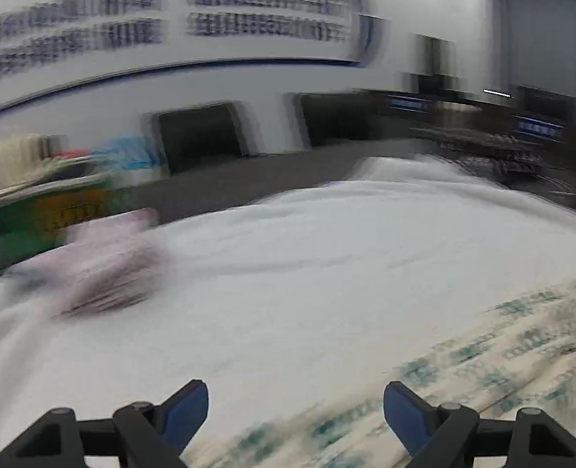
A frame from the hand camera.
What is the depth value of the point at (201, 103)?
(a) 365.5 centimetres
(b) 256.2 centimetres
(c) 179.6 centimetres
(b)
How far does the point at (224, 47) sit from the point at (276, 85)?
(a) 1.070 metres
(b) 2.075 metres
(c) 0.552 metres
(c)
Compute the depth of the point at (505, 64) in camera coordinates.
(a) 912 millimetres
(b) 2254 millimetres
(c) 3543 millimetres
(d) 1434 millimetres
(c)
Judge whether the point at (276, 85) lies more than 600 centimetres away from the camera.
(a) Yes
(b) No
(b)
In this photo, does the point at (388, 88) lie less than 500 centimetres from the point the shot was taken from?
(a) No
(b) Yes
(b)
